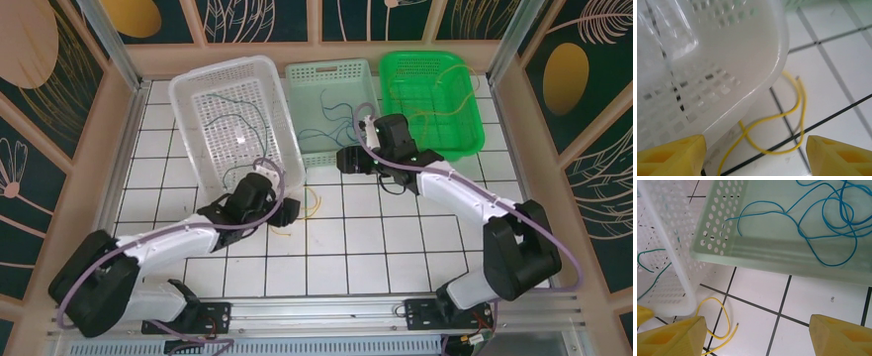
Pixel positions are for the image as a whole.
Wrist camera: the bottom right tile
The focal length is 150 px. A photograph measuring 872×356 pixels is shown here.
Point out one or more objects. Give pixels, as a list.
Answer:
- blue cable (828, 234)

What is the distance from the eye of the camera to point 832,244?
206mm

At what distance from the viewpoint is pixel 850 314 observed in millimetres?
180

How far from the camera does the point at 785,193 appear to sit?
260 millimetres

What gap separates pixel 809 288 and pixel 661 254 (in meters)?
0.35

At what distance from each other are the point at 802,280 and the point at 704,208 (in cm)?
18.1

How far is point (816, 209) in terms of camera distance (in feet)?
0.75

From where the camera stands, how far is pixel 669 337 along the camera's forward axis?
0.232 feet

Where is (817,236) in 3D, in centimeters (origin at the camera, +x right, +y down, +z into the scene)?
(9.6, -5.0, 21.8)

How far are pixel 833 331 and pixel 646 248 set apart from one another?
1.504 ft

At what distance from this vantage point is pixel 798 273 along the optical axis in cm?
13.9

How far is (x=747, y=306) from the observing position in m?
0.24

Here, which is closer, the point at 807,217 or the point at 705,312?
the point at 807,217

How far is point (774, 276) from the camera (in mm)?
233

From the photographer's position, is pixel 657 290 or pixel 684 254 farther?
pixel 657 290

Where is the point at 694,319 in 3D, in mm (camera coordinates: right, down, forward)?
(-35, 29, 84)

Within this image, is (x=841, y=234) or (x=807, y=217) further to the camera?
(x=807, y=217)

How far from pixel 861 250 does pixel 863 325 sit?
3.72 inches
